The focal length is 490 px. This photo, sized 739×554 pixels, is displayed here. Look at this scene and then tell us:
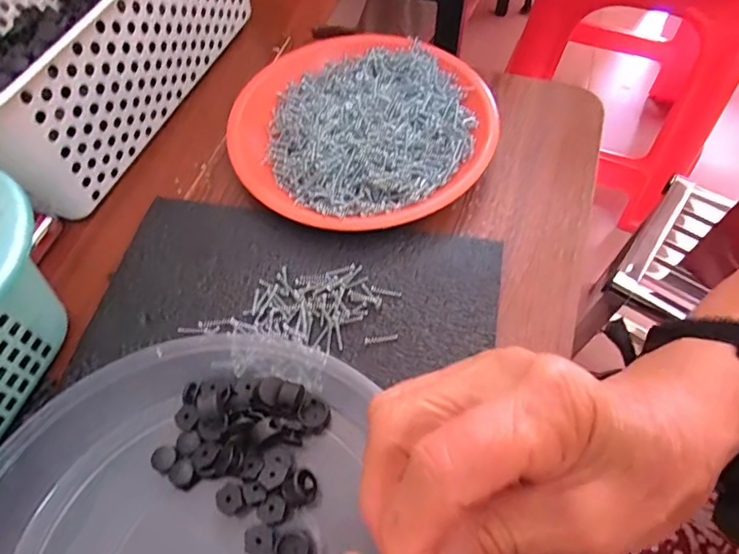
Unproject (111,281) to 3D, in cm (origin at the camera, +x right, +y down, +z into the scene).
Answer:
(-17.3, 0.3, 33.2)

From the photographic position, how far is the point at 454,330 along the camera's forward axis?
29.7cm

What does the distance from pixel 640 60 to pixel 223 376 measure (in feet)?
3.697

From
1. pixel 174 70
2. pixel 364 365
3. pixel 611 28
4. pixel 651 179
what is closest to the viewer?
pixel 364 365

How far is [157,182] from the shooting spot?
14.89 inches

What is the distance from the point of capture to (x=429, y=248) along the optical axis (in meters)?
0.328

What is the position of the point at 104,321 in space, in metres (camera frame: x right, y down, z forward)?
(-0.170, 0.029, 0.316)

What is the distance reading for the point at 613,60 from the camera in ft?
3.491

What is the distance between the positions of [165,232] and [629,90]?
1147mm

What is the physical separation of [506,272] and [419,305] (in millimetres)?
69

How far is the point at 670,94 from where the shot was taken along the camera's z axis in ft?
3.455

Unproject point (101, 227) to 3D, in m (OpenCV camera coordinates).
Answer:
(-0.194, -0.036, 0.357)

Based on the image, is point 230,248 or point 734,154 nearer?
point 230,248

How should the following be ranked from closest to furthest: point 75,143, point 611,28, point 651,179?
point 75,143, point 651,179, point 611,28

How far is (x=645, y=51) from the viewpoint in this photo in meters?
1.004

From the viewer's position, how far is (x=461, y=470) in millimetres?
135

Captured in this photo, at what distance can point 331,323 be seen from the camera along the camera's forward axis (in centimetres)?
30.0

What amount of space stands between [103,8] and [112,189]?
12.3cm

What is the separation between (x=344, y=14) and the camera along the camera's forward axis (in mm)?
1075

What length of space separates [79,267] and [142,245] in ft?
0.146

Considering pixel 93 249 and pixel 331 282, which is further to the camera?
pixel 93 249

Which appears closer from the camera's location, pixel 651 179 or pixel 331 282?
pixel 331 282

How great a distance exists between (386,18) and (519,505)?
0.918 metres
